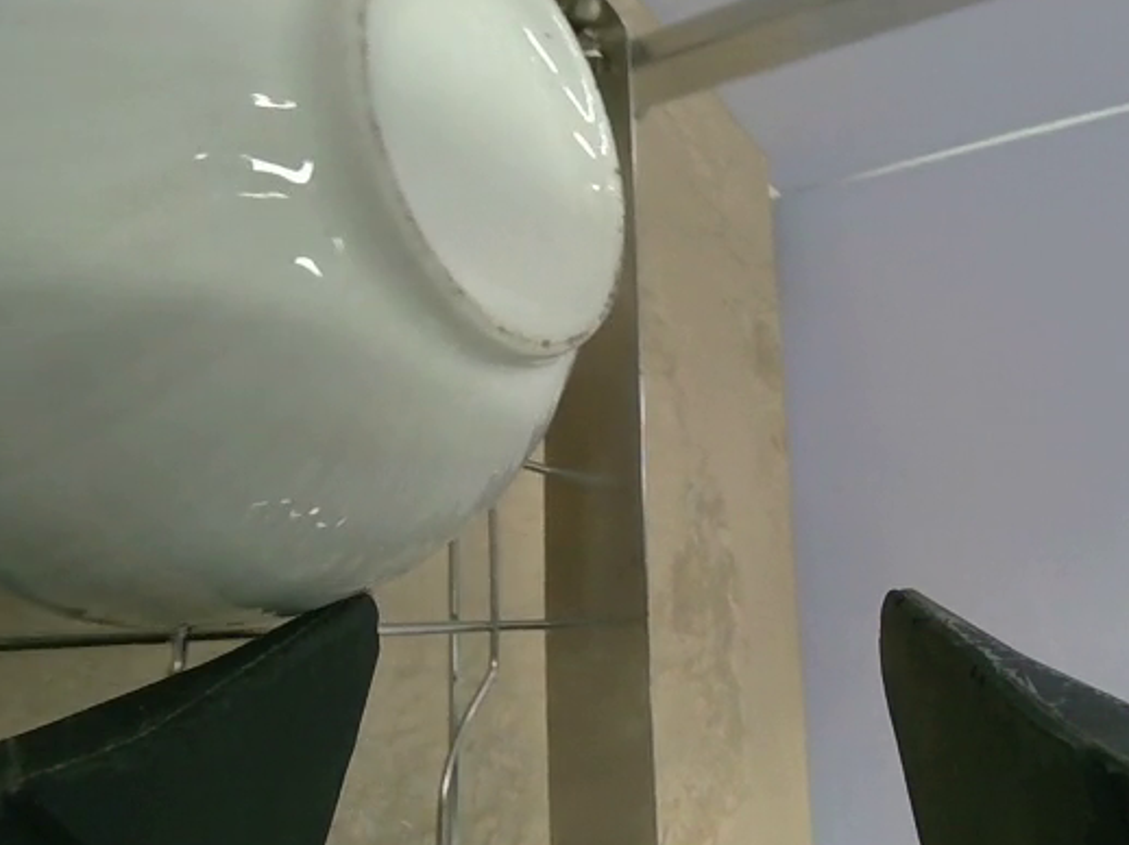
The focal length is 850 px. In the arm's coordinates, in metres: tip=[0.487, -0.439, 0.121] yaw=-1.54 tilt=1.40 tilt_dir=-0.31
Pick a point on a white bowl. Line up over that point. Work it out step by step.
White bowl: pixel (297, 199)
Going straight down, the gripper lands at: (234, 646)
Gap right in the image ~ -0.085 m, ignoring height (the point only appears right of the landing spot because of the viewpoint)
Gap up in the image ~ 0.023 m
Image right, in the arm's axes = (cos(yaw), sin(yaw)) = (cos(-1.54), sin(-1.54)) = (0.031, -1.000)
Image up, in the arm's axes = (-sin(yaw), cos(yaw)) = (1.000, 0.031)
Move = gap right * image right + gap up * image up = -0.085 * (0.031, -1.000) + 0.023 * (1.000, 0.031) = (0.020, 0.086) m
Goal = tip + move = (0.487, -0.439) + (0.020, 0.086) = (0.507, -0.353) m
Length of the move = sqrt(0.020**2 + 0.086**2) = 0.088 m
Lined up already (within 0.02 m)? 0.088 >= 0.02, so no
